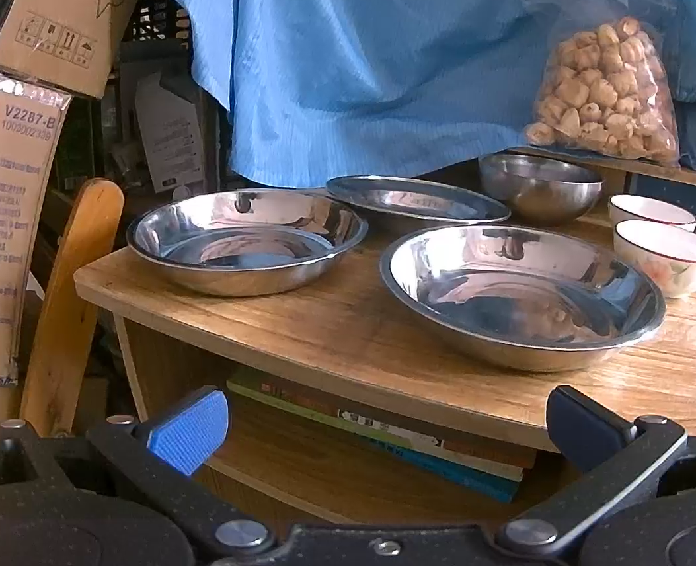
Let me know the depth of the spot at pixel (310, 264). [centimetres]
About 28.1 cm
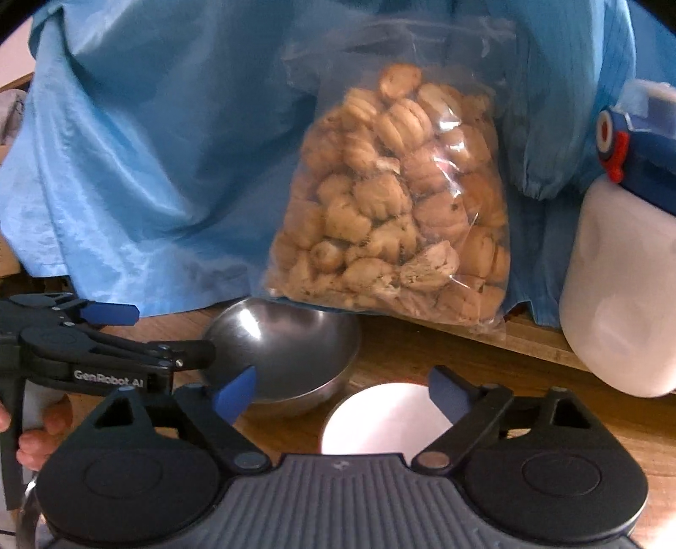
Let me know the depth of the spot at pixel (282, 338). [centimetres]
About 24.4 cm
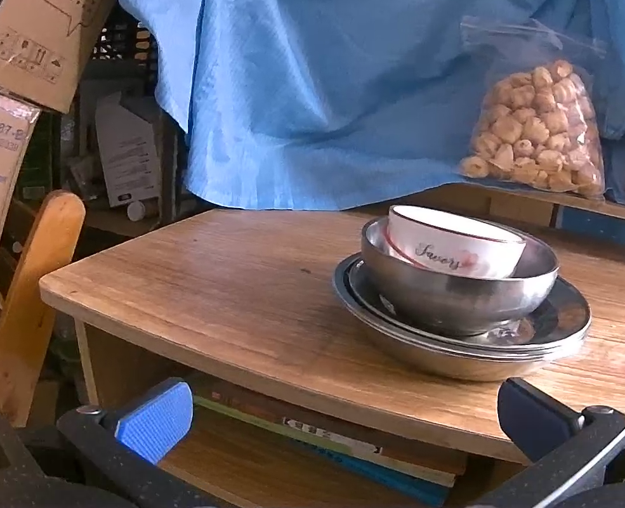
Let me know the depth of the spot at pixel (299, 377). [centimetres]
About 23.7 cm
